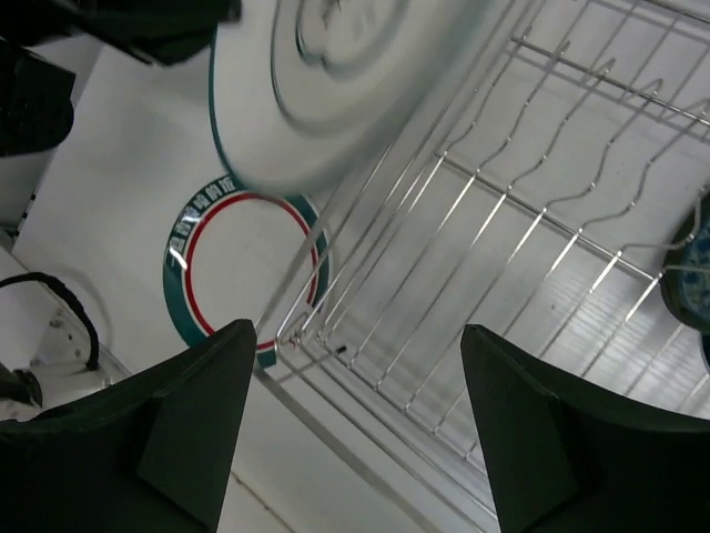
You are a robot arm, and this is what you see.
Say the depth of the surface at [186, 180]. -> 48.4 centimetres
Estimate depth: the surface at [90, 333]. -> 51.5 centimetres
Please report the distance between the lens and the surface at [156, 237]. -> 49.4 centimetres
